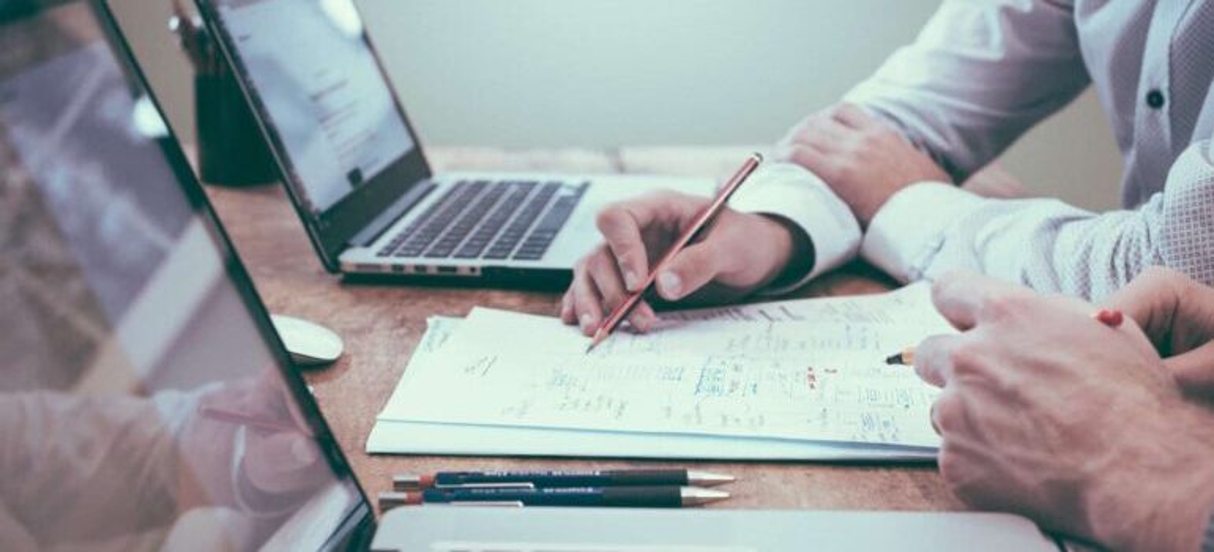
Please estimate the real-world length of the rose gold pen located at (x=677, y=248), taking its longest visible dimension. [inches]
5.7 in.
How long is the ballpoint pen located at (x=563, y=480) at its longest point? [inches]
5.8 in.
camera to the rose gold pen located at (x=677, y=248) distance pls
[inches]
34.3 in.
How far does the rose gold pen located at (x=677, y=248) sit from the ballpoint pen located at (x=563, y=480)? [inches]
8.5 in.
